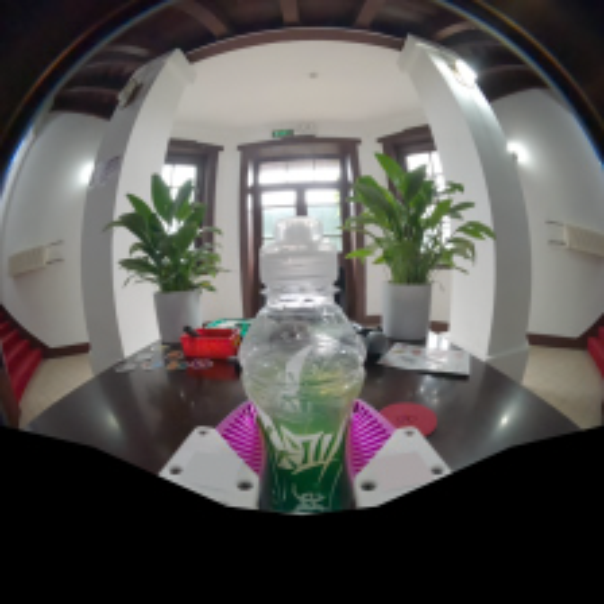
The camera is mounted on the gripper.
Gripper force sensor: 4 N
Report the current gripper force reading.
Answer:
The gripper force sensor reads 4 N.
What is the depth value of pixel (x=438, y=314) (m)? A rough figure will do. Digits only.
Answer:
3.0
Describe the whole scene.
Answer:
A gripper with white and magenta parts is at a plastic bottle in front of a dark, shiny table. Two leafy green plants in pale pots stand on either side, along with a red container and some flat items. Behind them are white walls and pillars, dark-framed windows and a dark wooden ceiling.
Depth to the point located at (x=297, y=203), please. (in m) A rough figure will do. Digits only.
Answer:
3.5
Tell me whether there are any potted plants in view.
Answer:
Yes, there are.
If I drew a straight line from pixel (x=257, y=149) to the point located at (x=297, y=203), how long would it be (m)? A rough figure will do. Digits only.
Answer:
1.1
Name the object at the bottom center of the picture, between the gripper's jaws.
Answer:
It is a clear plastic bottle with a green lower part and white lettering.
